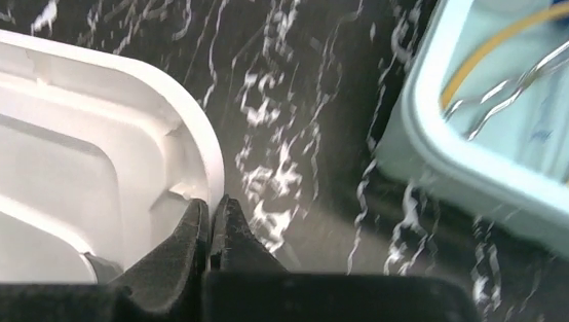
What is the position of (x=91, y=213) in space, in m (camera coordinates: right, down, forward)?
(-0.077, 0.021, 0.171)

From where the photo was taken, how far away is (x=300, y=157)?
1.125 ft

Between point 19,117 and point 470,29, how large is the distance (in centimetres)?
34.2

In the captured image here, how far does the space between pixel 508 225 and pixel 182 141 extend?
27.5cm

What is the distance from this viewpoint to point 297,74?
0.36 meters

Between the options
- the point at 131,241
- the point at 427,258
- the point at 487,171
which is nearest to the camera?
the point at 131,241

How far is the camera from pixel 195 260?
9.4cm

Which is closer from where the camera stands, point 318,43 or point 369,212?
point 369,212

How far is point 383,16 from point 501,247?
200mm

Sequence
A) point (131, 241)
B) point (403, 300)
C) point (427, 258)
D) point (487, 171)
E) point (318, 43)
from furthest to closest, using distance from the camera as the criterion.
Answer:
point (318, 43)
point (427, 258)
point (487, 171)
point (131, 241)
point (403, 300)

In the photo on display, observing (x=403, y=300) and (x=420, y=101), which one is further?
(x=420, y=101)

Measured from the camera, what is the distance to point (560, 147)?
0.36 metres

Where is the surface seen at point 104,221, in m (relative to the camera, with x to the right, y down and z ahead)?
(-0.071, 0.024, 0.170)

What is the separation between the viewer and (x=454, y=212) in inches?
13.71

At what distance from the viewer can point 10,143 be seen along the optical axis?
17.2 cm

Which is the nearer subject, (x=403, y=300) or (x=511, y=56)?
(x=403, y=300)

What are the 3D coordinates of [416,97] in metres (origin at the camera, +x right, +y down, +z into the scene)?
(0.058, -0.028, 0.205)

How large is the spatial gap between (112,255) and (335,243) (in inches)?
7.51

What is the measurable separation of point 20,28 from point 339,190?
286 millimetres

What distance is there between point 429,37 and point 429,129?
0.159 ft

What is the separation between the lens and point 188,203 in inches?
5.78

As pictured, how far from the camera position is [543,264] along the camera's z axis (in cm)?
34.8

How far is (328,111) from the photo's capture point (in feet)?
1.16
